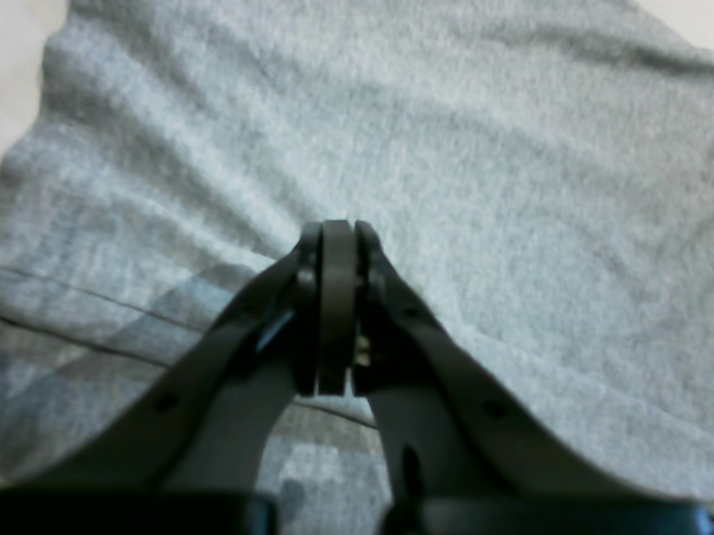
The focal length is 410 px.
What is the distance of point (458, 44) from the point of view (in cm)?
22.9

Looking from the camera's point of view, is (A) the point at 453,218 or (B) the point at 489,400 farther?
(A) the point at 453,218

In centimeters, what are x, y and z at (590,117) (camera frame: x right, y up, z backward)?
(14.1, 9.1, -25.2)

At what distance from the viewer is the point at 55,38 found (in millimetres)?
166

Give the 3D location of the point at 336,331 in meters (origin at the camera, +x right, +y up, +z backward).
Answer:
(-0.005, -0.015, -0.097)

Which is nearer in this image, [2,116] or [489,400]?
[489,400]

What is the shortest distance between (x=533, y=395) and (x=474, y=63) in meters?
0.18

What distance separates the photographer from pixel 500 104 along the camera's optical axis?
0.758 ft

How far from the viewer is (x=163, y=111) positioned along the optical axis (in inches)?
6.89

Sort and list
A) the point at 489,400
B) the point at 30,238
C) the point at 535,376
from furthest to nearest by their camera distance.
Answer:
the point at 535,376, the point at 30,238, the point at 489,400

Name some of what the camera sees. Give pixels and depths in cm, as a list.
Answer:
- grey T-shirt (421,149): 21.5 cm

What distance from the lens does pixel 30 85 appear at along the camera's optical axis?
0.530ft

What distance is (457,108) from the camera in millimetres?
220

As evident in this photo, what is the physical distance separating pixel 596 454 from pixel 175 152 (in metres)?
0.26

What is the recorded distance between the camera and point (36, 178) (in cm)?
15.7

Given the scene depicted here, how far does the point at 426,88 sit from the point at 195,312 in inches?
6.37

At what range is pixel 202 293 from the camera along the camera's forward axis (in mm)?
171

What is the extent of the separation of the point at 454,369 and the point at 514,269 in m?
0.16
